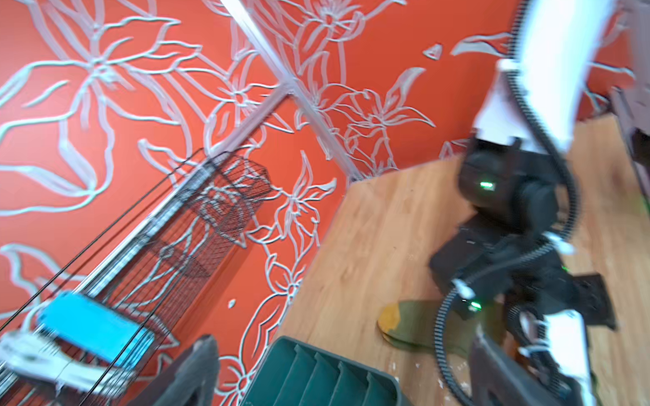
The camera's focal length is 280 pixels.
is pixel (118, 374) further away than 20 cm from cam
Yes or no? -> yes
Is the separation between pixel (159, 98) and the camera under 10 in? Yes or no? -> no
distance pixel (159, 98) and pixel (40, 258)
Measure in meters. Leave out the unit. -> 0.355
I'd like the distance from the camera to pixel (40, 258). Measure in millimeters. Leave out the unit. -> 496
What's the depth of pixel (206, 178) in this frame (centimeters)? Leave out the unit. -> 67.7
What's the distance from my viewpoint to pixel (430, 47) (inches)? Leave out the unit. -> 25.8
